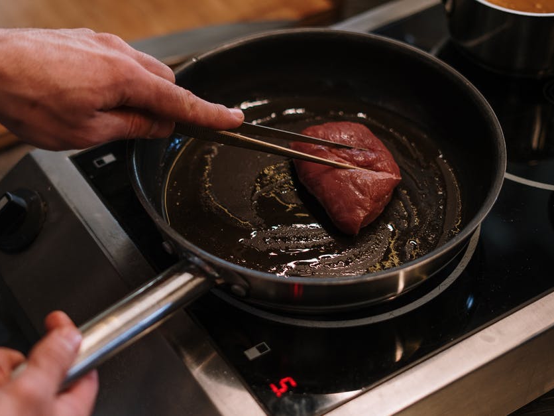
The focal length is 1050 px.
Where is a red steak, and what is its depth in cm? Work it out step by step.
Pixel: (348, 184)
Edge pixels: (323, 124), (372, 221)
Size in pixels = √((372 - 323)² + (221 - 124)²) = 109 px
Physical size ≈ 8.2 cm
Distance = focal length · physical size / size in pixels = 1050 · 8.2 / 109 = 79.0 cm
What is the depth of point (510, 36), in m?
0.85
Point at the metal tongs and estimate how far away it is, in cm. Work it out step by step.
Pixel: (264, 145)
Edge pixels: (176, 126), (365, 169)
Size in pixels = √((365 - 176)² + (169 - 126)²) = 194 px
Physical size ≈ 14.2 cm
Distance = focal length · physical size / size in pixels = 1050 · 14.2 / 194 = 76.9 cm
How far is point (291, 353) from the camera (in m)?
0.73
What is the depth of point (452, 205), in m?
0.80
